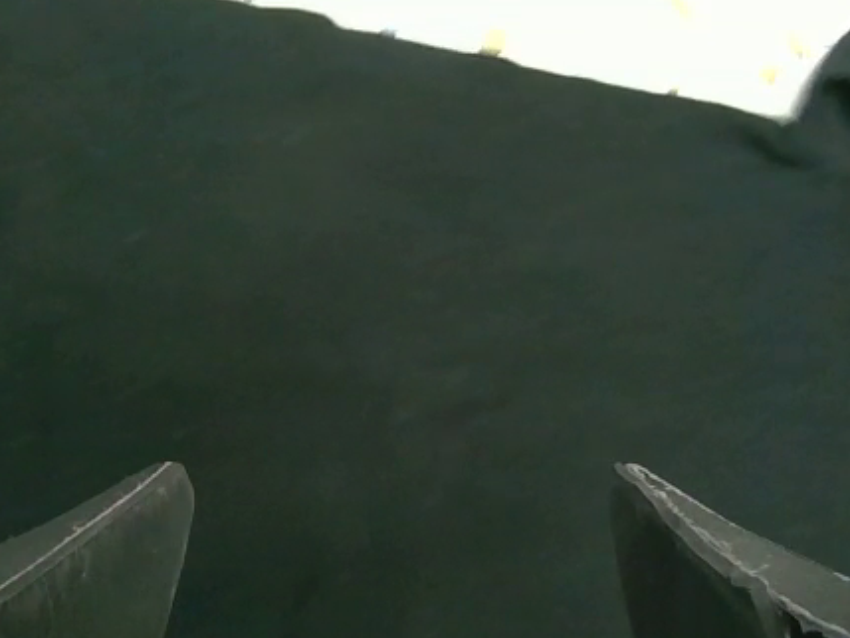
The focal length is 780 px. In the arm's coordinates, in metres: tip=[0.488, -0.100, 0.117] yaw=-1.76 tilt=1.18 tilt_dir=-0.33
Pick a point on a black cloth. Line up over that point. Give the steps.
Black cloth: pixel (393, 286)
Where the gripper would land: (300, 526)
Offset right in the image ≈ 0.029 m
Offset up in the image ≈ 0.084 m
Image right, in the arm's axes = (cos(yaw), sin(yaw)) = (cos(-1.76), sin(-1.76)) = (-0.188, -0.982)
Image up, in the arm's axes = (-sin(yaw), cos(yaw)) = (0.982, -0.188)
Move = offset right * image right + offset up * image up = 0.029 * (-0.188, -0.982) + 0.084 * (0.982, -0.188) = (0.077, -0.044) m
Target = tip + move = (0.488, -0.100) + (0.077, -0.044) = (0.565, -0.144) m
Length of the move = sqrt(0.077^2 + (-0.044)^2) = 0.089 m
Lined up before the move (within 0.02 m)? 0.089 >= 0.02, so no
